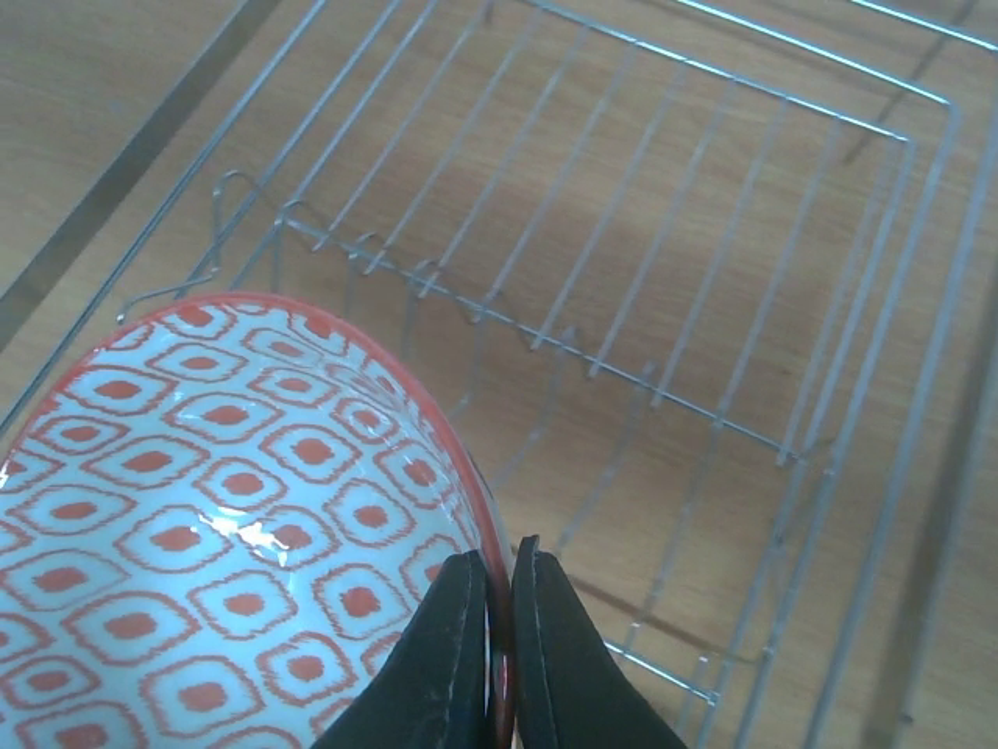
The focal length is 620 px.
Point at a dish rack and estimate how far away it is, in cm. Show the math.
Pixel: (476, 164)
Opposite edges: (156, 114), (971, 477)
Span in pixels = √((971 - 156)² + (477 - 114)²) = 892 px
True span ≈ 48.6 cm
Depth = focal length · true span / span in pixels = 620 · 48.6 / 892 = 33.8 cm
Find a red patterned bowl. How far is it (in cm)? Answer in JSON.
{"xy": [237, 498], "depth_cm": 14.3}
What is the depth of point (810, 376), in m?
0.306
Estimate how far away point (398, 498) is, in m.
0.129
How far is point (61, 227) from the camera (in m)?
0.342
